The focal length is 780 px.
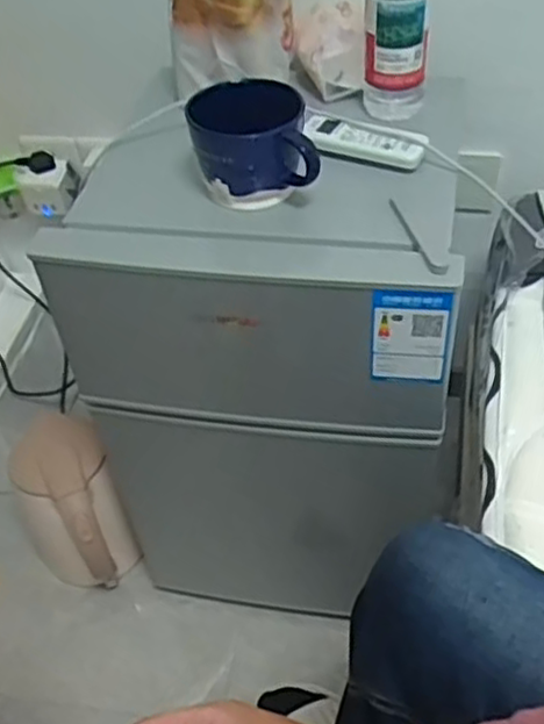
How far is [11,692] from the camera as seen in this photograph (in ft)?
3.493

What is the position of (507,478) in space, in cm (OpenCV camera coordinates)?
(20.8, 10.3, 67.4)

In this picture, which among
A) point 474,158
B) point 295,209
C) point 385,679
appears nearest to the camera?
point 385,679

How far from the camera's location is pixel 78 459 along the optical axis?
1.054m

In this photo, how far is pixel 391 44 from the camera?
764 mm

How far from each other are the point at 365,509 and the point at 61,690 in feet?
1.589

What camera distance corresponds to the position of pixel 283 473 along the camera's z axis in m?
1.116

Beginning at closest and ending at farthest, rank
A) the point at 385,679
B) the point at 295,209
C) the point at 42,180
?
the point at 385,679, the point at 295,209, the point at 42,180

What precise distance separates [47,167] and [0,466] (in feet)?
1.513

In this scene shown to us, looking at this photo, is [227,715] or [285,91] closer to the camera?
[227,715]

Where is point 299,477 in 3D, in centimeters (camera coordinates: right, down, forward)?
(4.0, 16.7, 111.9)

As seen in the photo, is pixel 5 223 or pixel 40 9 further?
pixel 5 223

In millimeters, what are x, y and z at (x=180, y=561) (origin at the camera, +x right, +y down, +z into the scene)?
(-132, 291, 1128)

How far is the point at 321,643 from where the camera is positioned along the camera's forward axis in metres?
1.046

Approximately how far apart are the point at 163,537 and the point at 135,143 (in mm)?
565

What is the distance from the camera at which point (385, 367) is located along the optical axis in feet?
2.302

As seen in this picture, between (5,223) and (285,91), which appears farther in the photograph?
(5,223)

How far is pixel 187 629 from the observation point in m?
1.101

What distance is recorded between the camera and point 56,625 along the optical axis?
1127mm

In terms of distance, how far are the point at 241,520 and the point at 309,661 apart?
0.222 metres

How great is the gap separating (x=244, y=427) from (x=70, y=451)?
35.9cm

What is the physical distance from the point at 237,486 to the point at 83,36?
2.118 ft

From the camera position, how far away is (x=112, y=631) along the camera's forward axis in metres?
1.122
